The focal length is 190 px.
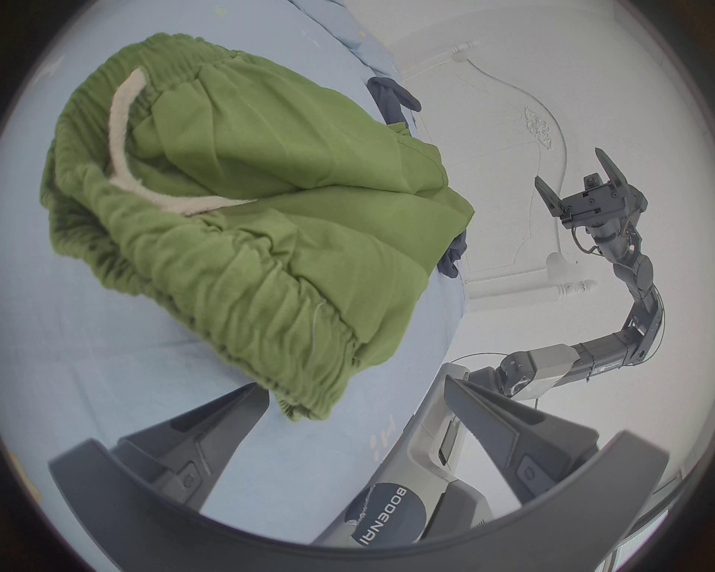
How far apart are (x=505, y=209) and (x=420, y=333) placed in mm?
733

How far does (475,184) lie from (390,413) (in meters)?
0.913

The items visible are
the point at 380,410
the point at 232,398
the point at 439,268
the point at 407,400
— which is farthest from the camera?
the point at 439,268

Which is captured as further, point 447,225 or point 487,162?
point 487,162

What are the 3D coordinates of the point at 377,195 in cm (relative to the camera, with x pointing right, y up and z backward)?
(1.7, 7.9, -15.7)

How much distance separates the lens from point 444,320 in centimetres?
44.5

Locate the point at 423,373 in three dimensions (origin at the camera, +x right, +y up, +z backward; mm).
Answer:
(108, -142, -290)

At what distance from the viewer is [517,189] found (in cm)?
60.1

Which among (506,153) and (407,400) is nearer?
(407,400)

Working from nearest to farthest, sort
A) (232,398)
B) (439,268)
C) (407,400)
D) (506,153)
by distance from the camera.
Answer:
(232,398)
(407,400)
(439,268)
(506,153)

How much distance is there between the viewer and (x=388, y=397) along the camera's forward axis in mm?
194

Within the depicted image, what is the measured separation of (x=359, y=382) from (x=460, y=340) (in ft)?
1.833

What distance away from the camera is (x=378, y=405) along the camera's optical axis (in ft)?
0.578

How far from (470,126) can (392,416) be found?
3.646ft

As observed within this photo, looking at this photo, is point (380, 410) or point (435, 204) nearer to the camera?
point (380, 410)

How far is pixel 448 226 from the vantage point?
261mm

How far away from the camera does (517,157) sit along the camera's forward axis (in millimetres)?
567

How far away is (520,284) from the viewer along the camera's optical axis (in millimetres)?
658

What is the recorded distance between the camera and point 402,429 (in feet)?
0.676

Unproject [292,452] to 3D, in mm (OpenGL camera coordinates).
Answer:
(-41, -106, -96)

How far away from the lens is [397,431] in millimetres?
196

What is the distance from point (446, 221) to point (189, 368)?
0.306 metres

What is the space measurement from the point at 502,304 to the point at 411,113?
1.001 m
